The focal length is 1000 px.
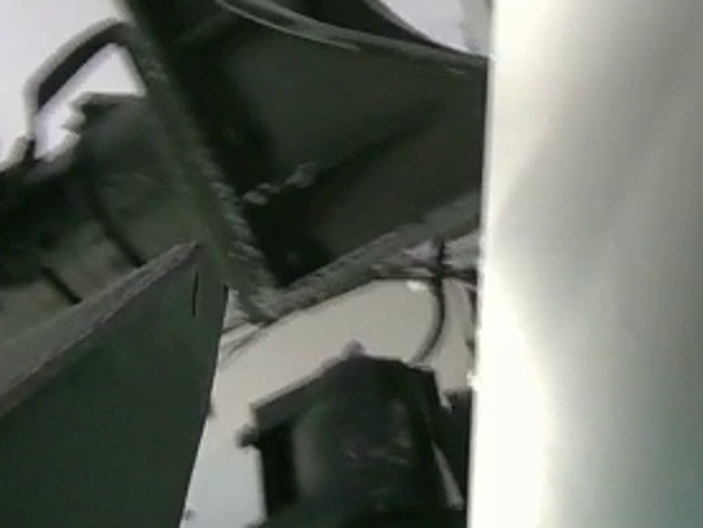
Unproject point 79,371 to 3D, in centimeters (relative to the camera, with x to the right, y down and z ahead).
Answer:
(-2.6, 1.0, 10.5)

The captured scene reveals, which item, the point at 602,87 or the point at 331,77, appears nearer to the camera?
the point at 602,87

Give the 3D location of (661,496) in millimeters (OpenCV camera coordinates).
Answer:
(47, 36, 151)

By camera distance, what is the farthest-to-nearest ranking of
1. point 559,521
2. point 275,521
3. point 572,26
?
point 275,521, point 559,521, point 572,26

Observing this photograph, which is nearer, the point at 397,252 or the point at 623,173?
the point at 623,173

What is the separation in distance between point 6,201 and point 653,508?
0.208 m

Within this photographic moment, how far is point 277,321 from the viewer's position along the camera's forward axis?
8.68 inches

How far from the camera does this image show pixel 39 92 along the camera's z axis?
0.920 ft

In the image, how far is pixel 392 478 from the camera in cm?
41.3

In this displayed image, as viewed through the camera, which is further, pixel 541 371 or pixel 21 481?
pixel 541 371

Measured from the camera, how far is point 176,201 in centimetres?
27.1

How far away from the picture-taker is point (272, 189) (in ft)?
0.721

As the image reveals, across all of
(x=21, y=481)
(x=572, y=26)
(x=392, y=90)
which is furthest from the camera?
(x=392, y=90)

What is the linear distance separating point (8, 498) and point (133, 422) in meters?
0.027

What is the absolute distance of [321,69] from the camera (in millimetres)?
218

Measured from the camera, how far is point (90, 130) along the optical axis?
0.289 meters

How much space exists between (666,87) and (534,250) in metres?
0.029

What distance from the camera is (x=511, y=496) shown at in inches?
6.16

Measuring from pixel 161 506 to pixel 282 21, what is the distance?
11.8cm

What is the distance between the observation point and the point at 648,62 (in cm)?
12.7

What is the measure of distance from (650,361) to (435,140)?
0.278ft

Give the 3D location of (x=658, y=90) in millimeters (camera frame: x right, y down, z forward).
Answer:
(41, -23, 128)
